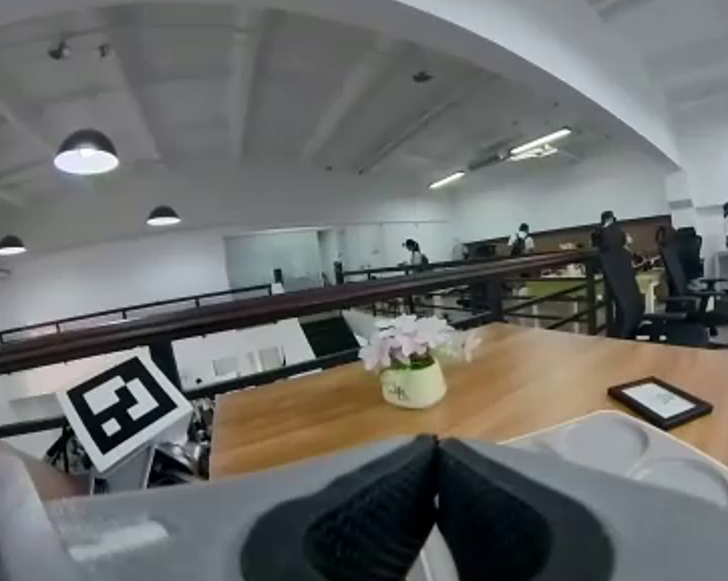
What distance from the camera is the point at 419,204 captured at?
5729 millimetres

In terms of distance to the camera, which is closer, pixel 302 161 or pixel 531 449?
pixel 531 449

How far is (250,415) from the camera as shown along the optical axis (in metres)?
0.639

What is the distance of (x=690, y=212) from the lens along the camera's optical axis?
9.982ft

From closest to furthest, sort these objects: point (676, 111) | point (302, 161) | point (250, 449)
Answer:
1. point (250, 449)
2. point (676, 111)
3. point (302, 161)

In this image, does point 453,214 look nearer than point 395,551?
No

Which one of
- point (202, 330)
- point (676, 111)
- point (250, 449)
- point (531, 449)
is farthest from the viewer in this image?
point (676, 111)

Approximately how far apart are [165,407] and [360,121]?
5149mm

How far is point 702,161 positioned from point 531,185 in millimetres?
3172

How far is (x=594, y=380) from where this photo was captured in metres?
0.491

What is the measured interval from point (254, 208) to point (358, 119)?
2443 mm

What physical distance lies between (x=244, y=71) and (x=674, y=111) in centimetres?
628.8

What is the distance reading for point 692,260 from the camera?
2.762 metres

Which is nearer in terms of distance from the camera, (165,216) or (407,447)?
(407,447)

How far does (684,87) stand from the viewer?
7.936 ft

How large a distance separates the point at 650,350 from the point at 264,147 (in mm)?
5777

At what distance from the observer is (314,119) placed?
438.5cm

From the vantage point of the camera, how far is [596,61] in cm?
179.8

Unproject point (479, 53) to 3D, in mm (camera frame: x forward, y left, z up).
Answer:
(1355, -581, 1339)

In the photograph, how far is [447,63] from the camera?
3127mm

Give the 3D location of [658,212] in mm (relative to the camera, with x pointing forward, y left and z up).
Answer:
(3568, -4914, 1387)

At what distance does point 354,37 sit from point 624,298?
11.429 feet

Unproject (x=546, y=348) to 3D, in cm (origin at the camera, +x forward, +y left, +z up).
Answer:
(74.0, -50.2, -16.7)
